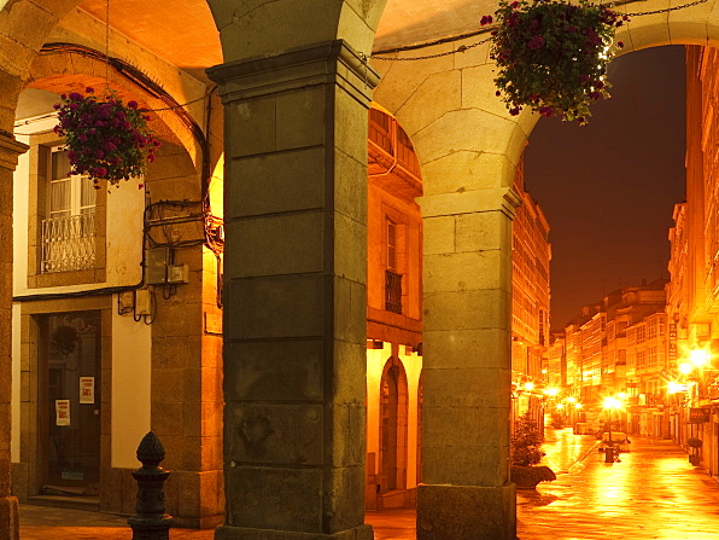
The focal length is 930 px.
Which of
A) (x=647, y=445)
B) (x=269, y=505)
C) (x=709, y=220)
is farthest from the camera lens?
(x=647, y=445)

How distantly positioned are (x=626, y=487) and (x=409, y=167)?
9896 mm

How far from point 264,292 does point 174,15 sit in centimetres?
550

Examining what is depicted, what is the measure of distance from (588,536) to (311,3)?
7.91 meters

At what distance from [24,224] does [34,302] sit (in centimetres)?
127

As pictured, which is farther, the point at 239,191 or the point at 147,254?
the point at 147,254

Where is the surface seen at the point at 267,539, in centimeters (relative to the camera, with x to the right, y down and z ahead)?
(-59, 173, 587)

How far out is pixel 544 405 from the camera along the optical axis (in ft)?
223

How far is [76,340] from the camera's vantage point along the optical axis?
13.8 metres

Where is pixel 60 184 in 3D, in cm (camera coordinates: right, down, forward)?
(-463, -133, 1410)

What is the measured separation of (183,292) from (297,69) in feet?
20.9

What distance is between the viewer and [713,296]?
22769 millimetres

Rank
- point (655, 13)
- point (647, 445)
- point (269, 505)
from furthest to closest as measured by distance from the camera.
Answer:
point (647, 445) → point (655, 13) → point (269, 505)

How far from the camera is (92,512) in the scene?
12.7 metres

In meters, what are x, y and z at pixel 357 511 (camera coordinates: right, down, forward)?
(-0.01, 1.60, 6.13)

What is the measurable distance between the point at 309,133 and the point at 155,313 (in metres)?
6.72

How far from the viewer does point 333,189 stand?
6020 mm

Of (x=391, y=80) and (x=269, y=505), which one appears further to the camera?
(x=391, y=80)

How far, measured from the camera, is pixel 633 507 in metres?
16.4

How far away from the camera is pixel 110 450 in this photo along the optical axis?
1279 centimetres

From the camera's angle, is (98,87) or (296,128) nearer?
(296,128)

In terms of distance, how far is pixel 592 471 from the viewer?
2988 centimetres

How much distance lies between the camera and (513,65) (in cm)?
692
